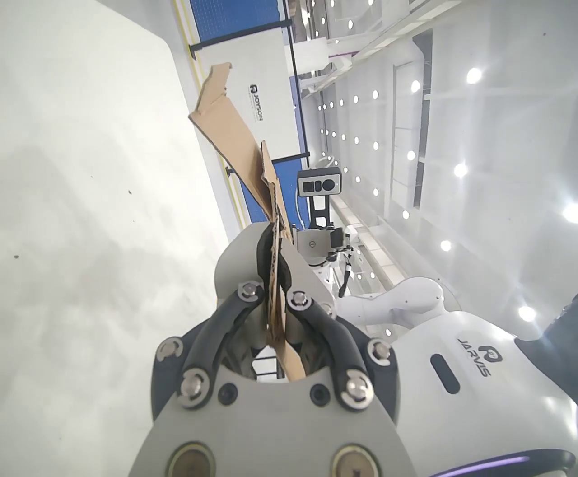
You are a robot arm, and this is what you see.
The estimated depth of the spot at pixel [403, 130] from the camera is 5.52 metres.
In this photo, of the spot at pixel [118, 130] and the spot at pixel [453, 262], the one closer to the camera is the spot at pixel [118, 130].
The spot at pixel [118, 130] and the spot at pixel [294, 82] are 2.91 metres apart.
Depth comparison of the spot at pixel [237, 215] and the spot at pixel [294, 82]: the farther is the spot at pixel [237, 215].
